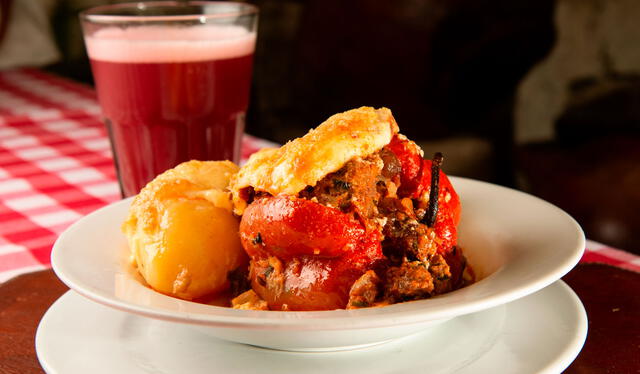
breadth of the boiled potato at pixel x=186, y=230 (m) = 0.06
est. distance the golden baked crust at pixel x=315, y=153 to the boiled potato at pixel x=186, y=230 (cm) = 7
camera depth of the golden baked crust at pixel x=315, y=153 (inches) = 17
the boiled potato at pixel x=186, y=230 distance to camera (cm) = 48
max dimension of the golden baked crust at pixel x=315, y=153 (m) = 0.07
